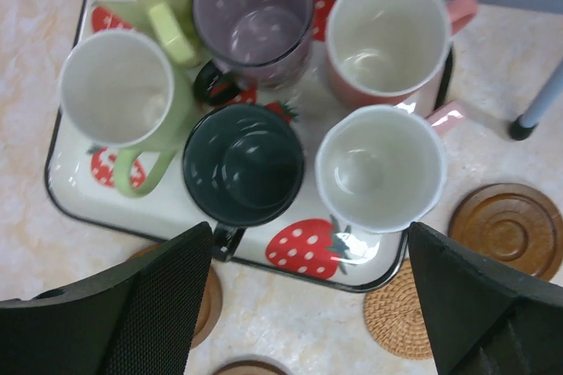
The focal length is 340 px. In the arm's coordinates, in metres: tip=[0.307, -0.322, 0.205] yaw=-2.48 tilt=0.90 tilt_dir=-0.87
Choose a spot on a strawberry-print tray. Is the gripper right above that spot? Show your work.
Strawberry-print tray: pixel (91, 215)
Where the gripper would land: (318, 213)
Error right in the image ≈ -0.231 m
Error up in the image ≈ -0.004 m
Image right, in the arm's axes = (cos(yaw), sin(yaw)) = (cos(-2.48), sin(-2.48)) = (-0.789, -0.614)
Image up, in the arm's axes = (-sin(yaw), cos(yaw)) = (0.614, -0.789)
Move = error right · image right + error up · image up = -0.231 · (-0.789, -0.614) + (-0.004) · (0.614, -0.789) = (0.180, 0.145) m
Target = tip + move = (0.307, -0.322) + (0.180, 0.145) = (0.487, -0.177) m
Distance to move = √(0.180² + 0.145²) = 0.231 m
Lined up (within 0.02 m)? 0.231 ≥ 0.02, so no
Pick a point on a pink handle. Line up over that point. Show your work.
Pink handle: pixel (446, 117)
Where the gripper would land: (318, 213)
Error right in the image ≈ 0.090 m
Error up in the image ≈ 0.070 m
Image right, in the arm's axes = (cos(yaw), sin(yaw)) = (cos(-2.48), sin(-2.48)) = (-0.789, -0.614)
Image up, in the arm's axes = (-sin(yaw), cos(yaw)) = (0.614, -0.789)
Move = error right · image right + error up · image up = 0.090 · (-0.789, -0.614) + 0.070 · (0.614, -0.789) = (-0.028, -0.110) m
Target = tip + move = (0.307, -0.322) + (-0.028, -0.110) = (0.279, -0.432) m
Distance to move = √((-0.028)² + (-0.110)²) = 0.114 m
Lined up to begin with (within 0.02 m)? 0.114 ≥ 0.02, so no
